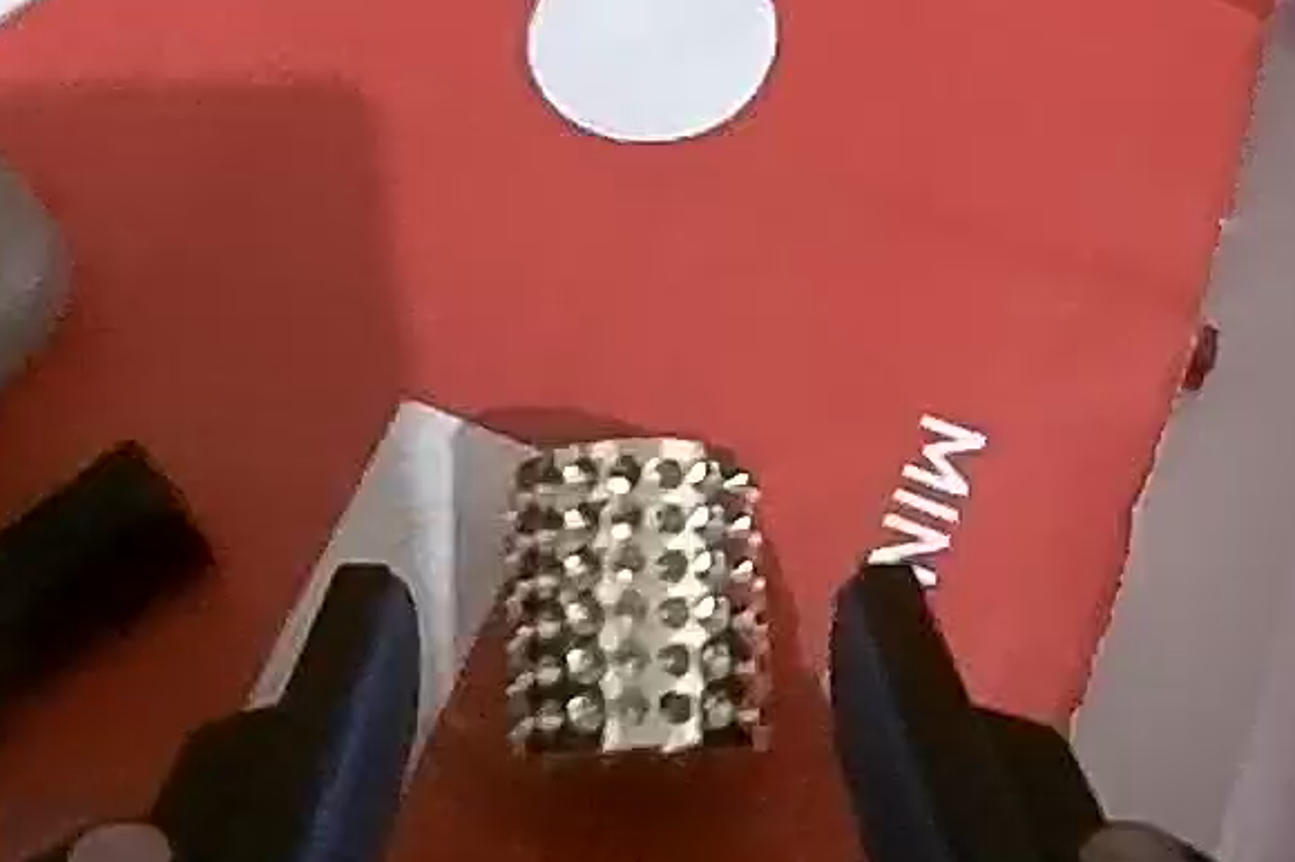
Question: Measure the width of the studded gold cylinder at (632, 577) from the image. (in cm) Number only.
Answer: 2.4

Question: From where this photo was taken, how far away is the studded gold cylinder at (632, 577) (cm)? Number only.
Answer: 12.4

